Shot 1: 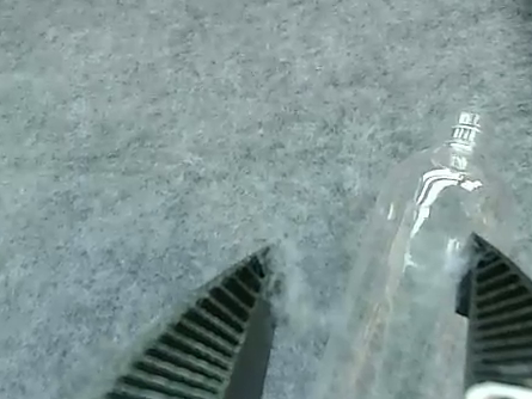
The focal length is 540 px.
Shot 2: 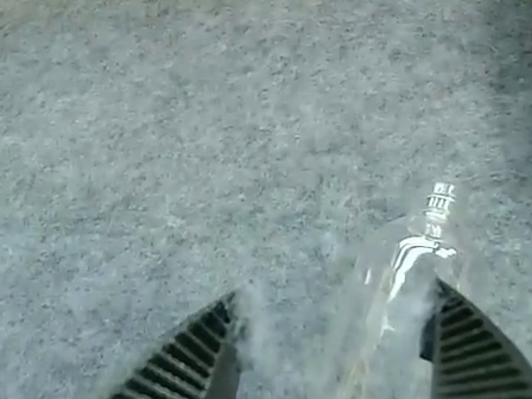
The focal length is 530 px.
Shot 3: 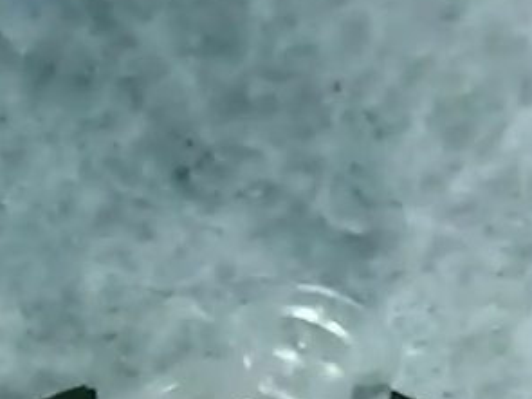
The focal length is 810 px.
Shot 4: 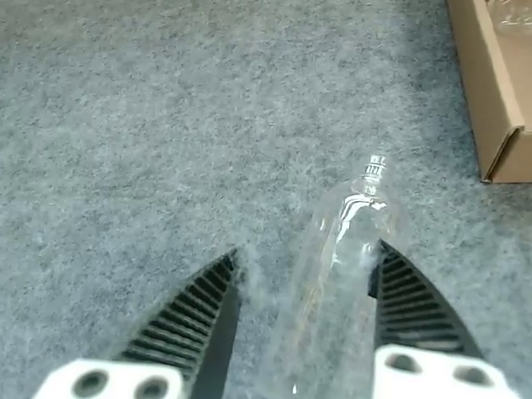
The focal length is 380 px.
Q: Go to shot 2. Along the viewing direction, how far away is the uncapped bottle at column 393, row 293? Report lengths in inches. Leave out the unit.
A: 7.4
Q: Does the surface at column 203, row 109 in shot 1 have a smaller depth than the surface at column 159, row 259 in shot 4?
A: No
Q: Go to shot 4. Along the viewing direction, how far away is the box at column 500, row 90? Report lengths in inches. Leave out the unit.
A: 6.3
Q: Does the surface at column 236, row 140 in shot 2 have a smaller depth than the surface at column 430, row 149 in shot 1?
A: No
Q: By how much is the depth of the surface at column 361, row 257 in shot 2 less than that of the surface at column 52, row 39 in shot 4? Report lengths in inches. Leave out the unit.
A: 4.9
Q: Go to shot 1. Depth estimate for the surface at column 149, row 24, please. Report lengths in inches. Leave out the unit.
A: 10.5
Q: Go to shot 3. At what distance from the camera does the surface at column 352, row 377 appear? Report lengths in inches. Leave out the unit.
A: 5.0
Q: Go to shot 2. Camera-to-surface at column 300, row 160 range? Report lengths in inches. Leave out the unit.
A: 9.0
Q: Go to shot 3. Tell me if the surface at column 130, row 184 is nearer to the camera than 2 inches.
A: No
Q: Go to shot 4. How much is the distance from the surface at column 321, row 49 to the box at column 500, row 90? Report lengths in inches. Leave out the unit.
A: 4.9
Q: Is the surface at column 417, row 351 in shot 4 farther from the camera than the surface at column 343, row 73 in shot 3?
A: No
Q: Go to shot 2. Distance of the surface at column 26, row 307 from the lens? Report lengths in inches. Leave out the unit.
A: 8.6
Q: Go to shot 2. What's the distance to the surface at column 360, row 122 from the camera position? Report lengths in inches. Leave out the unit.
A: 9.2
